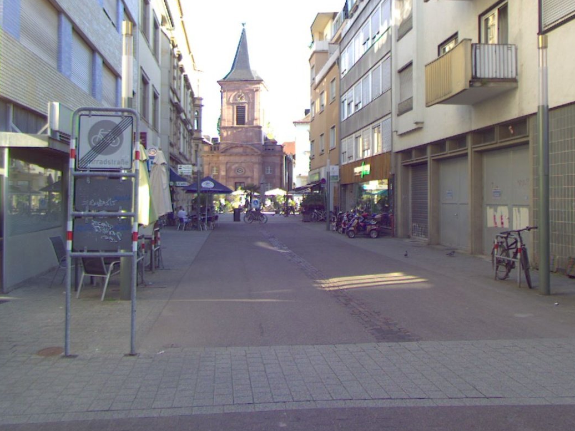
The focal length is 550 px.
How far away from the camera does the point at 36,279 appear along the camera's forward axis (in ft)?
33.9

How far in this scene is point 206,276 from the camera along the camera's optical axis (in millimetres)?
11197

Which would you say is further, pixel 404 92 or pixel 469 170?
pixel 404 92

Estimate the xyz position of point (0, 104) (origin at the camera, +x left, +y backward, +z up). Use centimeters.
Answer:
(505, -951, 189)

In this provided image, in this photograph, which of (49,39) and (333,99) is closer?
(49,39)

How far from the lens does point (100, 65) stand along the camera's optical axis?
1734cm

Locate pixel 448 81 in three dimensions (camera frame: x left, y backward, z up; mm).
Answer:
(-4341, -14625, 3480)

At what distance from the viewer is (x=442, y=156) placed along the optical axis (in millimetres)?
19970

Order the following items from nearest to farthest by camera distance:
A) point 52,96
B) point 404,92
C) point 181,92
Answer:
point 52,96 < point 404,92 < point 181,92

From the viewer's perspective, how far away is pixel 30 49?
1045cm

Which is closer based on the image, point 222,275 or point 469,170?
point 222,275

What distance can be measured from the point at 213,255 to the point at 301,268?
325 cm

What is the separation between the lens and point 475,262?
556 inches

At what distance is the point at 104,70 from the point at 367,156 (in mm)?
14908

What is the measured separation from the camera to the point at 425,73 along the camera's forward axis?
1613 centimetres

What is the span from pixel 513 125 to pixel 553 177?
274 centimetres

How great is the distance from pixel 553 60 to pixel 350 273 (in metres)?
6.50

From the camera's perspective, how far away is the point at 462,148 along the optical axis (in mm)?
17534

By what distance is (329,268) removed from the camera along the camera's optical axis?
1285cm

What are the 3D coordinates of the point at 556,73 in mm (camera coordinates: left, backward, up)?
(-5998, -12055, 3038)

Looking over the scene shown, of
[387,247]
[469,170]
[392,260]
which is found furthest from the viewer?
[387,247]

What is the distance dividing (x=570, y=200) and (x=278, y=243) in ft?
37.3

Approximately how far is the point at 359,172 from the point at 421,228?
8.00 metres
